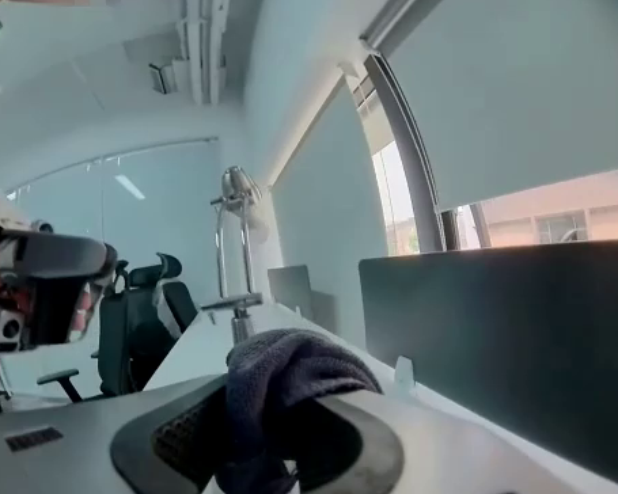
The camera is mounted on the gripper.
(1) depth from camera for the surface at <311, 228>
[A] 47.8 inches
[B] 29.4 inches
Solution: A
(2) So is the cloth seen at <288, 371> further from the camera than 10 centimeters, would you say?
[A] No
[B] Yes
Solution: A
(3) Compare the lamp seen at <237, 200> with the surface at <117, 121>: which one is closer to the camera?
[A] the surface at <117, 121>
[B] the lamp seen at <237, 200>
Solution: B
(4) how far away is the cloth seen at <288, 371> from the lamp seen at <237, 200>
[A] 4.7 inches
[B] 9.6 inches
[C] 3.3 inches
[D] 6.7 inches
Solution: B
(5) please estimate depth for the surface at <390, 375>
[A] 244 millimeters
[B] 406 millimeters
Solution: B
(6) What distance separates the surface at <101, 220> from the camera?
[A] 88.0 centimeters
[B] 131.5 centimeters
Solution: B
